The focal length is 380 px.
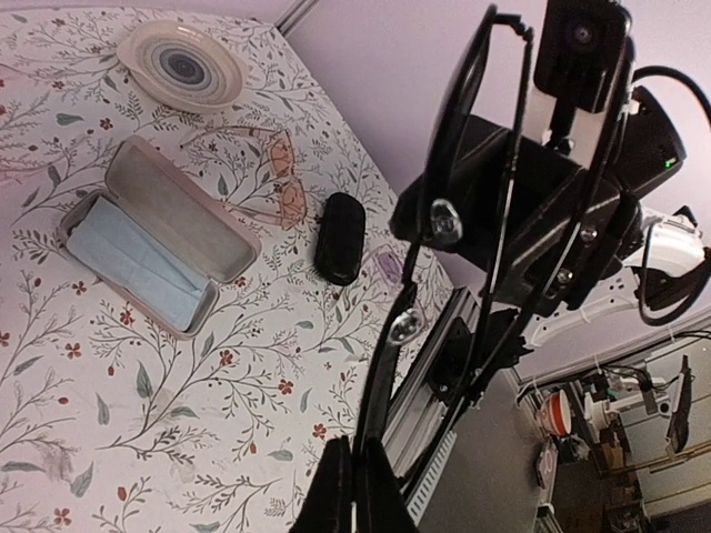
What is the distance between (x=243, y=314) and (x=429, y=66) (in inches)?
23.06

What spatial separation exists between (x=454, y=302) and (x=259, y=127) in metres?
0.499

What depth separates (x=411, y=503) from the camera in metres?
0.419

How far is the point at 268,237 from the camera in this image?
456mm

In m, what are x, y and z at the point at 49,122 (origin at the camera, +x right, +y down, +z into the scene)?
(-0.312, -0.143, 0.286)

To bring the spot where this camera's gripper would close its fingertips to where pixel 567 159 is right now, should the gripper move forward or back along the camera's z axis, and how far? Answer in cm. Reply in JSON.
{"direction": "forward", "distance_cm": 4.8}

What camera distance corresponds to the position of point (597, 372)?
2.288 ft

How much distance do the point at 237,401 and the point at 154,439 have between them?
91 mm

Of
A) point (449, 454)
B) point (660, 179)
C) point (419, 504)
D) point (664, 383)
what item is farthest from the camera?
point (664, 383)

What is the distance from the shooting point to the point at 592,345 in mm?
699

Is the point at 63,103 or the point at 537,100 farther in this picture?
the point at 63,103

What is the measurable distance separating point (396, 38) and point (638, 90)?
2.021ft

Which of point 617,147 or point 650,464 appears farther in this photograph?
point 650,464

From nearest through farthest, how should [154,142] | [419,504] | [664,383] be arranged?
[154,142], [419,504], [664,383]

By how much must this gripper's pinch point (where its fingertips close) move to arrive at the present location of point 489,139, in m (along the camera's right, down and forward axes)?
(0.056, -0.102, 0.050)

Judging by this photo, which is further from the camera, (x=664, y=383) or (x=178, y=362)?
(x=664, y=383)

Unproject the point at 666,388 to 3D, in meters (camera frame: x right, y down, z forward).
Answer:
(0.741, 0.300, 0.647)

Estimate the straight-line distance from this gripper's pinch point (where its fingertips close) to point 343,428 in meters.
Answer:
0.346

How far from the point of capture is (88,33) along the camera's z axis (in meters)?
0.352

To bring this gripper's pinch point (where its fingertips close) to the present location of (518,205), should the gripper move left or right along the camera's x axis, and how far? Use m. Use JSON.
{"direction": "right", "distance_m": 0.074}

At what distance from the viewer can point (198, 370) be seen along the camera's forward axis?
0.319 m

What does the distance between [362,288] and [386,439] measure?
215mm

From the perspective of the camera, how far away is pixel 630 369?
65.6 cm

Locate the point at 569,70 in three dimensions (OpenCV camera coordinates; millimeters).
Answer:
(89, -78, 124)

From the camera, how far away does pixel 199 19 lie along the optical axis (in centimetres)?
53.6

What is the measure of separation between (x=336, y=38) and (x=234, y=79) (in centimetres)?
34.1

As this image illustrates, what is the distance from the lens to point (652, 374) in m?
0.655
